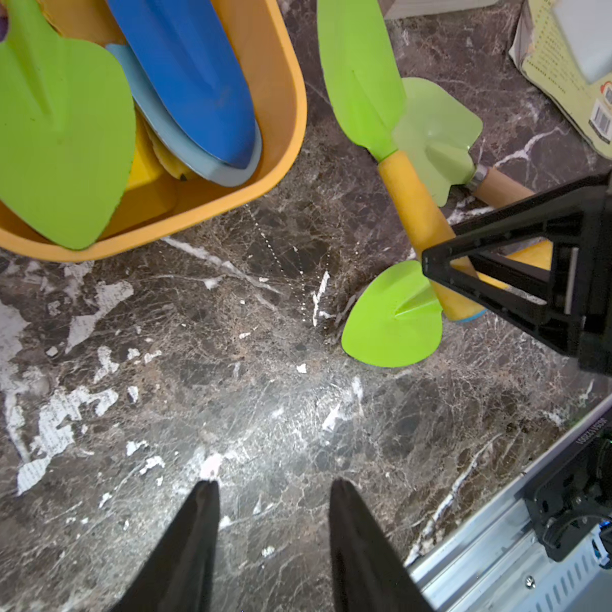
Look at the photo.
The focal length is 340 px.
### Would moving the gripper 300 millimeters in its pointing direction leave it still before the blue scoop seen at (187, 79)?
No.

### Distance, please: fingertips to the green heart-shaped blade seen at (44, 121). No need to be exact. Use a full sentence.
The straight-line distance between the gripper tips and the green heart-shaped blade seen at (44, 121) is 7 inches.

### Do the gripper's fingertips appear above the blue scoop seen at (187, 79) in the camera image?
No.

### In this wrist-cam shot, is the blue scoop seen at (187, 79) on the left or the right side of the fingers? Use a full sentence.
To line up with the blue scoop seen at (187, 79), the gripper must shift left.

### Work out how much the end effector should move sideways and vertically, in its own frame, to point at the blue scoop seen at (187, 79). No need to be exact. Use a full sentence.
Aligning the claw with the blue scoop seen at (187, 79) in the gripper frame takes 2 inches to the left and 4 inches up.

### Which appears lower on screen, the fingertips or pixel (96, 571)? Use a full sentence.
In the picture, pixel (96, 571) appears lower than the fingertips.

